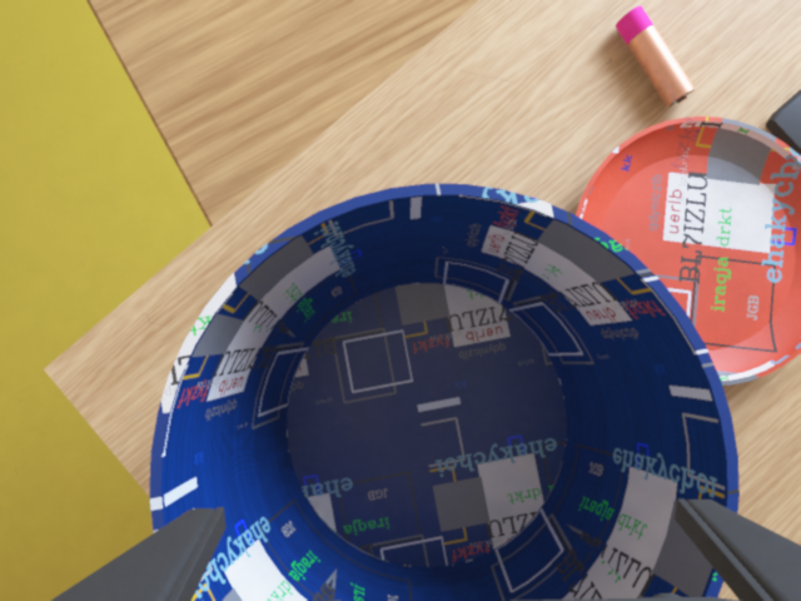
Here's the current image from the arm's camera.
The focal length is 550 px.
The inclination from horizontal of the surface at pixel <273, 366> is 79°.
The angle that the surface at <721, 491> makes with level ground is 84°.
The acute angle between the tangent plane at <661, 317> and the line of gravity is 5°.
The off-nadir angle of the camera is 4°.
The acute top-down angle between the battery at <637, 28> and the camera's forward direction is 36°.
